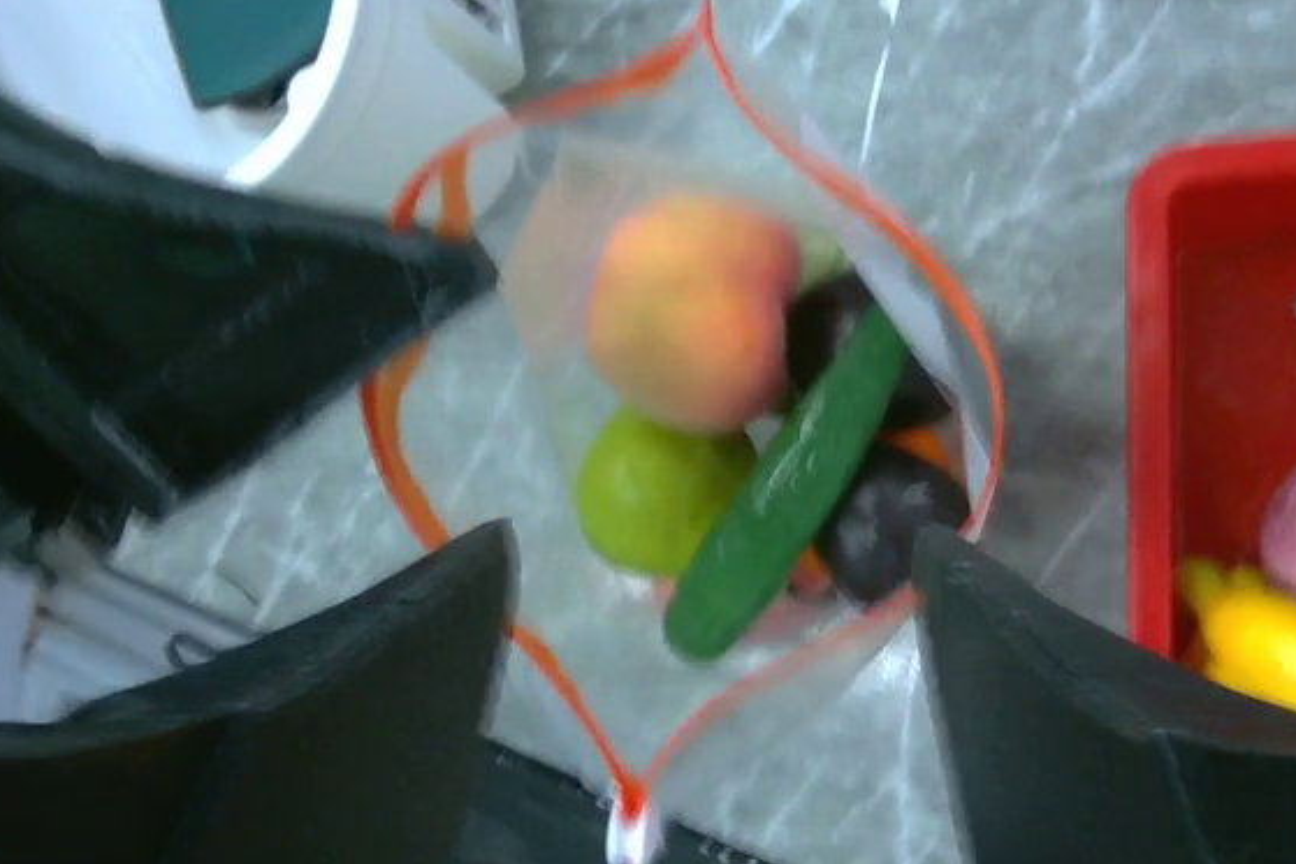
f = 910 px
Prompt: longest dimension the green cucumber seen at column 750, row 554
Give it in inches. Roughly is fine.
Response: 5 inches

Prompt: How broad is the green cucumber seen at column 750, row 554 (inches)? Roughly is fine.
Response: 1 inch

Prompt: depth of the dark fruit seen at column 826, row 313
Give it in inches. Roughly is fine.
Response: 12 inches

